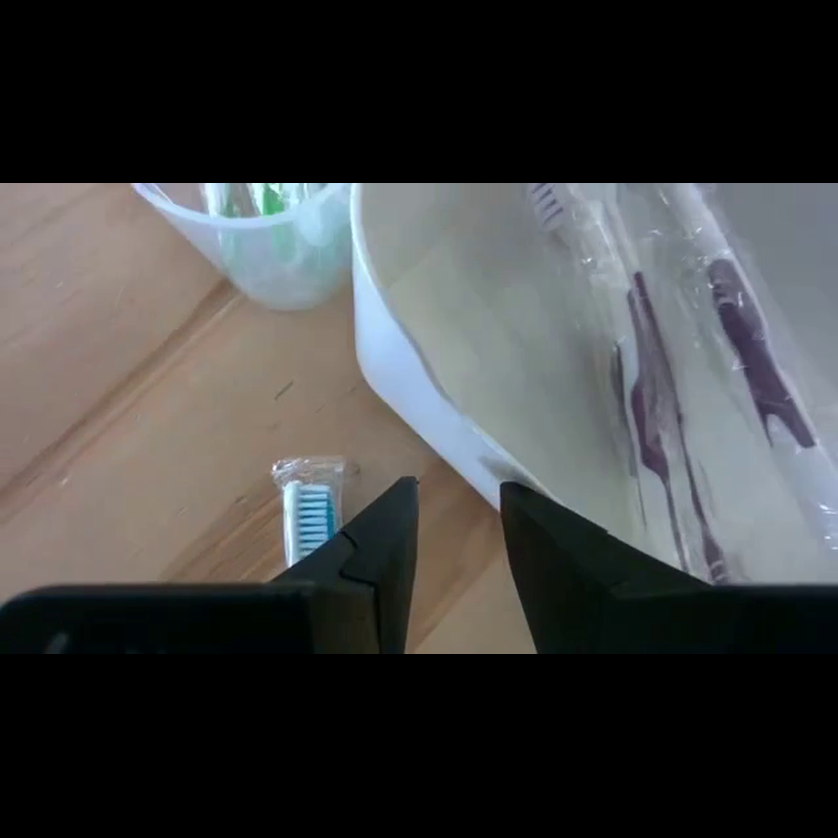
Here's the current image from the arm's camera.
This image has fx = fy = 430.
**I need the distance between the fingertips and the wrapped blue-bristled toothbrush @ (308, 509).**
About 61 millimetres.

